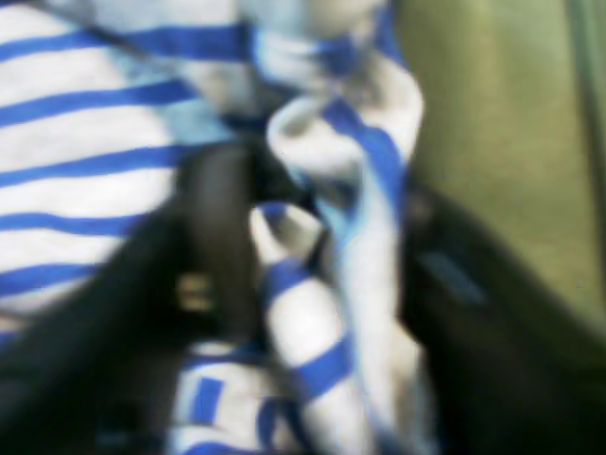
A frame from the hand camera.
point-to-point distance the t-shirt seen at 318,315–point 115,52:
0.09 m
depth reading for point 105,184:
0.12 m
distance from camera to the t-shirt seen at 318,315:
0.09 m
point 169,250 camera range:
0.08 m
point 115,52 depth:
0.12 m
